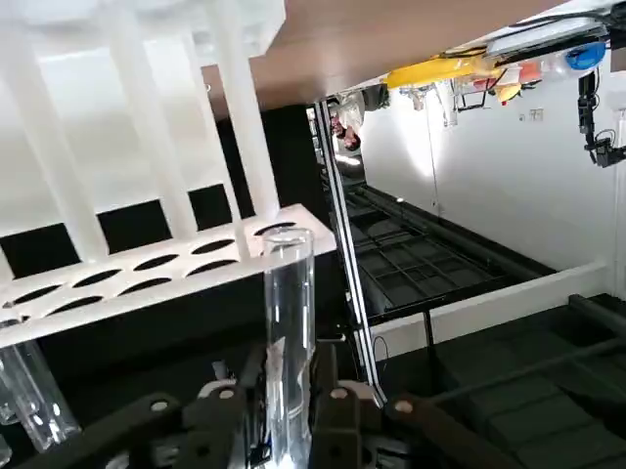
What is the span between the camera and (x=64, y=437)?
18.8cm

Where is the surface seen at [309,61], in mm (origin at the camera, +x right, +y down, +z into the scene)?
(-5, -160, 337)

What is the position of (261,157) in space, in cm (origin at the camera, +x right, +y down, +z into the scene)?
(-1.7, -2.7, 12.5)

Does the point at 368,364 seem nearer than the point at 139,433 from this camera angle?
No

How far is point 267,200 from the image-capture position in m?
0.128

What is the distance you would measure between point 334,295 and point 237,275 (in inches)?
52.58

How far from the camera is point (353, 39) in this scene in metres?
0.273

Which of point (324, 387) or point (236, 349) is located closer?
point (324, 387)

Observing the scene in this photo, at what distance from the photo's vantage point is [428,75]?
2.188 feet

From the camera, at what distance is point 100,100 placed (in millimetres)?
142

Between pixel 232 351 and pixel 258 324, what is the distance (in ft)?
0.484

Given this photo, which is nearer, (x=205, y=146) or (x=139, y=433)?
(x=139, y=433)

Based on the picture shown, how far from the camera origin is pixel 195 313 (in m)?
1.401

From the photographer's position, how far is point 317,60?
34.1 centimetres

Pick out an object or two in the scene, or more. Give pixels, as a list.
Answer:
- clear glass test tube (289, 293)

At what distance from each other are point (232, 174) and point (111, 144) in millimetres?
1165

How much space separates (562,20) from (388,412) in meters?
0.561

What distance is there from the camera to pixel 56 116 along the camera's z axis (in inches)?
4.48
